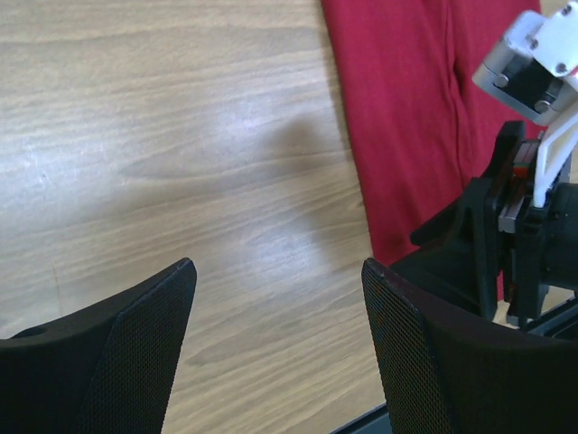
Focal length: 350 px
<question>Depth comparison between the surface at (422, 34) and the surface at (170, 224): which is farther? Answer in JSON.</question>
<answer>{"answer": "surface at (422, 34)"}</answer>
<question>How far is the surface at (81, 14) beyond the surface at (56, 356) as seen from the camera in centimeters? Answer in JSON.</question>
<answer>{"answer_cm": 13.9}</answer>
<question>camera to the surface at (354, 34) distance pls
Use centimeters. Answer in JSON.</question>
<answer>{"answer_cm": 26.6}</answer>
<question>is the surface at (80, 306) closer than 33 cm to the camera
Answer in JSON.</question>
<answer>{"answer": true}</answer>
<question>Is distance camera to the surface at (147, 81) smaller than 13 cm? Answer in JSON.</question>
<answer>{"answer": false}</answer>
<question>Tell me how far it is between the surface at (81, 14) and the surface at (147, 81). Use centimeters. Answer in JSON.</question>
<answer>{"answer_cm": 4.8}</answer>
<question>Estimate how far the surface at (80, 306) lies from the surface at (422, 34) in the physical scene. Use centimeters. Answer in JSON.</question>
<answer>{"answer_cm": 32.5}</answer>
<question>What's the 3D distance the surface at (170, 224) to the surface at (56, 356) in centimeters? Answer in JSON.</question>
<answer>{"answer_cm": 17.5}</answer>
